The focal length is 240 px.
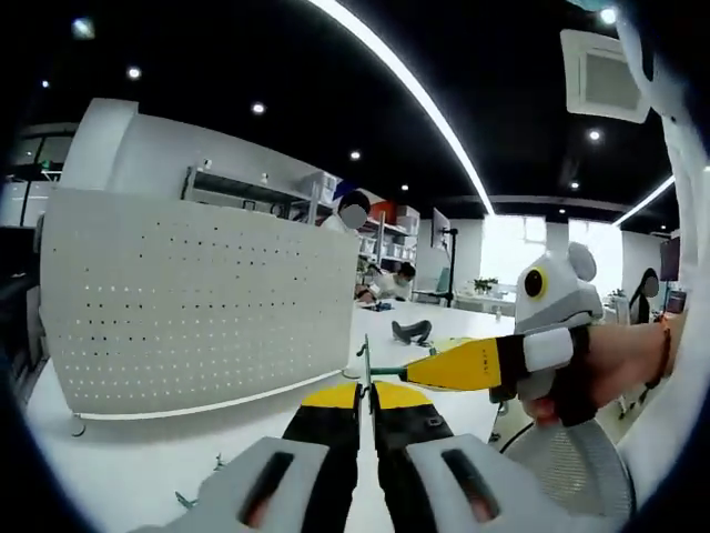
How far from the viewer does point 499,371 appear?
93 mm

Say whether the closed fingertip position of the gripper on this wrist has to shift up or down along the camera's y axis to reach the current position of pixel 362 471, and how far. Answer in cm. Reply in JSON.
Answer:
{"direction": "down", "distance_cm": 23.9}

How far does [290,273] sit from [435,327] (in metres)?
0.997

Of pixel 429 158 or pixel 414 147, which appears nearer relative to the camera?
pixel 414 147

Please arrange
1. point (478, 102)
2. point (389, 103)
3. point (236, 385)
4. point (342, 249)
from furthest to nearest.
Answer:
point (389, 103), point (478, 102), point (342, 249), point (236, 385)

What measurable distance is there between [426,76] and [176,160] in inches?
112.37

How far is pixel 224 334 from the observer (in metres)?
0.358

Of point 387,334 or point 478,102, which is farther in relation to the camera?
point 478,102

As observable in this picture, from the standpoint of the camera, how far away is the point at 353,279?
62.0cm

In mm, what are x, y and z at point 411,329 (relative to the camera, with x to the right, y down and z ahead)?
(210, 241, 956)

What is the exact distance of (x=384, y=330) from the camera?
1.098m

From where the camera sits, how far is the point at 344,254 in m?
0.584

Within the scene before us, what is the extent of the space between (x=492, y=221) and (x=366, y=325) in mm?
5413

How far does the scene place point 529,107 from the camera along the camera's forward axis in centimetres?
167.9

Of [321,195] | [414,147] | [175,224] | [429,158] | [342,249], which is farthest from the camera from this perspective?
[429,158]

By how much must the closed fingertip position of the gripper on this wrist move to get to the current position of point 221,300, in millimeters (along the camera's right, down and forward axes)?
(-238, -2, 226)

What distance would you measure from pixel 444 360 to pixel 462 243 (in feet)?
19.750

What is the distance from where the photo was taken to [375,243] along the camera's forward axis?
4069 millimetres

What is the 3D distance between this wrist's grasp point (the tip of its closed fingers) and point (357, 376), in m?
0.513

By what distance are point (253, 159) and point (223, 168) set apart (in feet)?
1.572

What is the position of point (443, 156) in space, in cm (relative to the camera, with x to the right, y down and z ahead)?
(139.0, -196.5, 346.1)

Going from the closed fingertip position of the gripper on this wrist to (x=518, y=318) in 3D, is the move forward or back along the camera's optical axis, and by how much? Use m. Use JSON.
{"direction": "forward", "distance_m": 0.048}

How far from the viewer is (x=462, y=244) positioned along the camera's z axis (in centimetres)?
551.4

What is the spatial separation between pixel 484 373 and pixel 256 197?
3.035m

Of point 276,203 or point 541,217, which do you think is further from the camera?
point 541,217

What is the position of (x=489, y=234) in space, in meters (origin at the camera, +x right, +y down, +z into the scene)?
(3.209, -0.928, 5.184)

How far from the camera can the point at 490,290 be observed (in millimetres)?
3514
